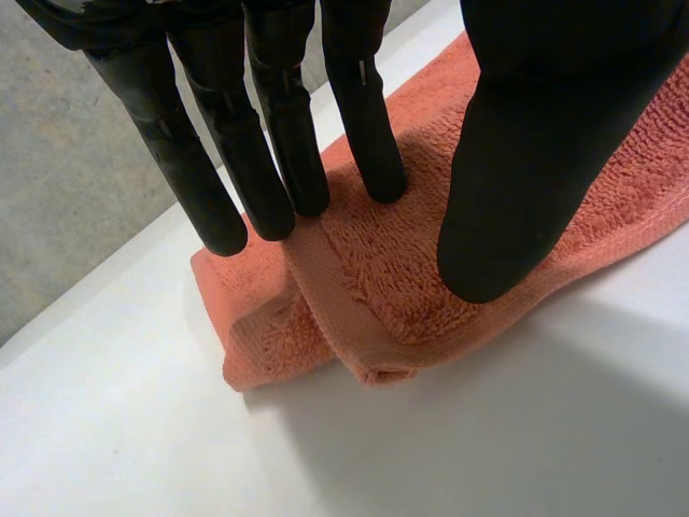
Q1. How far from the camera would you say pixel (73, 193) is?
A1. 52.6 centimetres.

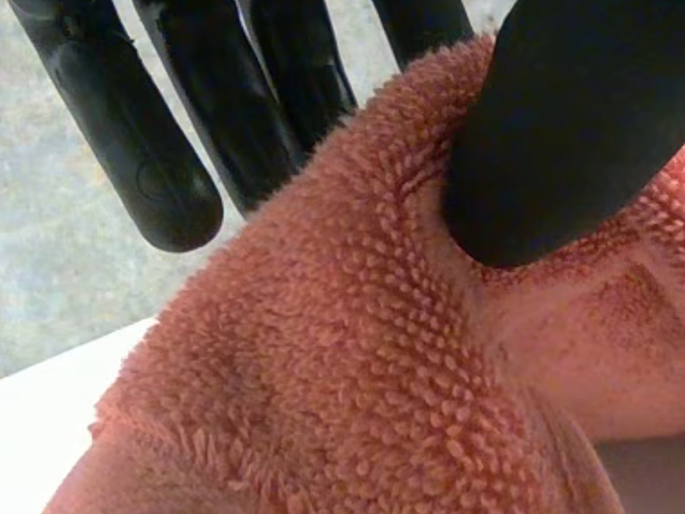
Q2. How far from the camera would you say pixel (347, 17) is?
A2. 66.8 centimetres.

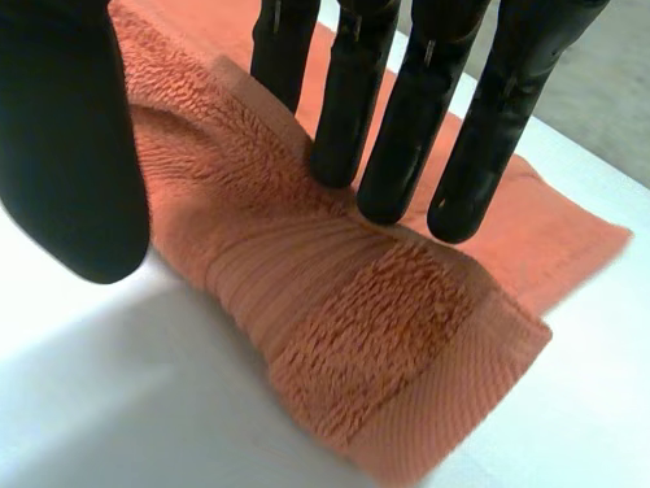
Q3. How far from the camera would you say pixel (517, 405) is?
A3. 19.2 centimetres.

